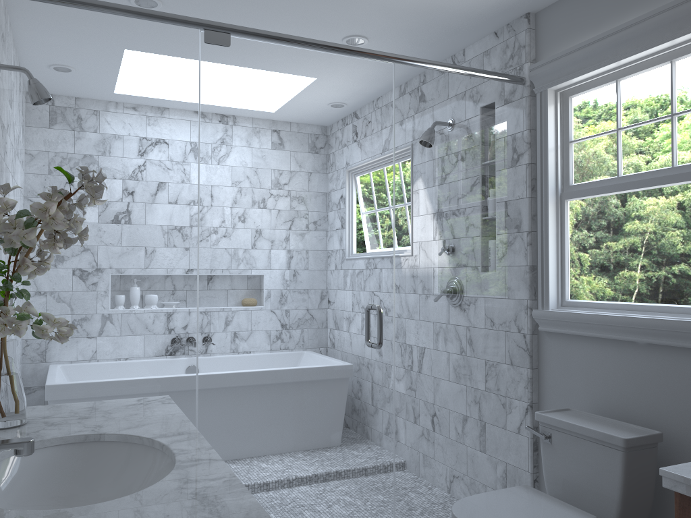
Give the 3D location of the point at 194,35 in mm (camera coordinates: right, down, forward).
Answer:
(-1586, -2342, 6266)

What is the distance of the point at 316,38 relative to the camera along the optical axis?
3.18 meters

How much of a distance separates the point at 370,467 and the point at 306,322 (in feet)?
6.03

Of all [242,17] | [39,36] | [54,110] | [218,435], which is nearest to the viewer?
[242,17]

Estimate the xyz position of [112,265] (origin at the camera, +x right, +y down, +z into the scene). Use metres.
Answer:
(-2.38, 0.07, 6.12)

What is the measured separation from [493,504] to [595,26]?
1983 mm

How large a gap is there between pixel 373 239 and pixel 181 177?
226cm

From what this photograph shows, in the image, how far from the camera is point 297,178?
7.16m

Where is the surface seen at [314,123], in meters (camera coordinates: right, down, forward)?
(-0.40, -1.71, 7.54)

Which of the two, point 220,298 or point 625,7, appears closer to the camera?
point 625,7

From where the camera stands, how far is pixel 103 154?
261 inches

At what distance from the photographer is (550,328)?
107 inches

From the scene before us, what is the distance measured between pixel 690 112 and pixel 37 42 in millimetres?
6191

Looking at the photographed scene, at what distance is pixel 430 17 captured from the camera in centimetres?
292

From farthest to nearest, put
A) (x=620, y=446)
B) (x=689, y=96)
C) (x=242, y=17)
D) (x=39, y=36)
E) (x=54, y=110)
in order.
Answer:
(x=689, y=96)
(x=54, y=110)
(x=39, y=36)
(x=242, y=17)
(x=620, y=446)

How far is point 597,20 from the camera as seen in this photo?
2531mm

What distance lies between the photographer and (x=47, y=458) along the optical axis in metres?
1.48

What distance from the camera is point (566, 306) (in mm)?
2718

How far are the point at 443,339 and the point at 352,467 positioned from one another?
4.60 ft

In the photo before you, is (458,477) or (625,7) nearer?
(625,7)

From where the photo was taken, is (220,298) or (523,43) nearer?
(523,43)

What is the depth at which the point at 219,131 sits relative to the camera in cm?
709

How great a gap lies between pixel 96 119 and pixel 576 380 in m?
6.03
